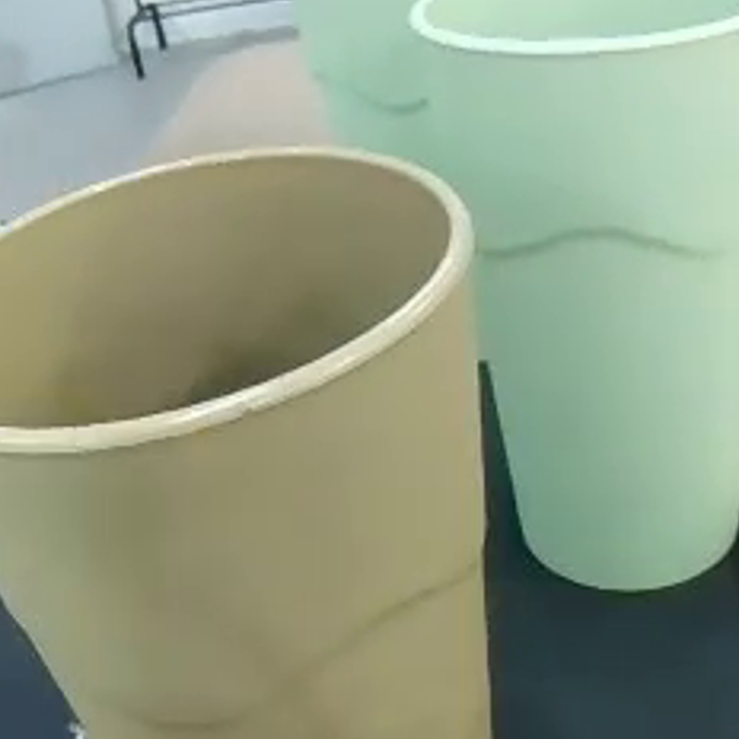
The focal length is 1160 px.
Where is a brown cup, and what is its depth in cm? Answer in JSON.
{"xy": [179, 358], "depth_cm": 21.1}
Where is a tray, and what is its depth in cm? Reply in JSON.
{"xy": [632, 699], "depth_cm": 28.5}
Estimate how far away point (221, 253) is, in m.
0.200
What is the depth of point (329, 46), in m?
0.355
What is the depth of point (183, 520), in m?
0.134
